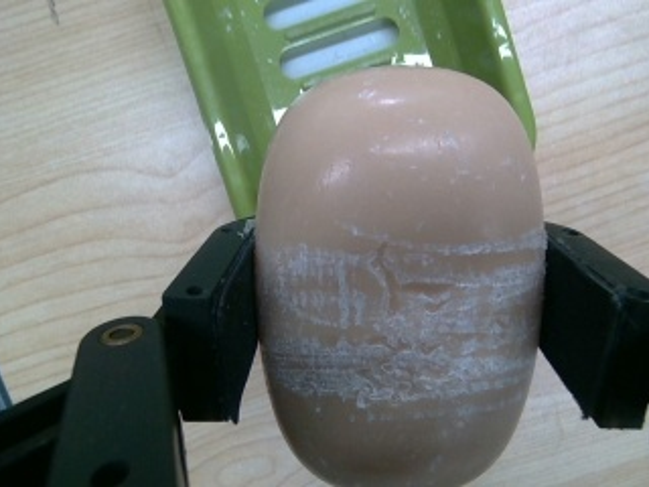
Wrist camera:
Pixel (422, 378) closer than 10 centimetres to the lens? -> yes
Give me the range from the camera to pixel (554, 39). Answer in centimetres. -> 15.7 centimetres
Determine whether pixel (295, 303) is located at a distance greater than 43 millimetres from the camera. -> yes
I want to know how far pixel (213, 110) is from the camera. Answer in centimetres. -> 13.3 centimetres
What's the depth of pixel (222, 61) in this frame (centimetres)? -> 14.5 centimetres
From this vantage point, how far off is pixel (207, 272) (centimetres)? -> 7.6 centimetres
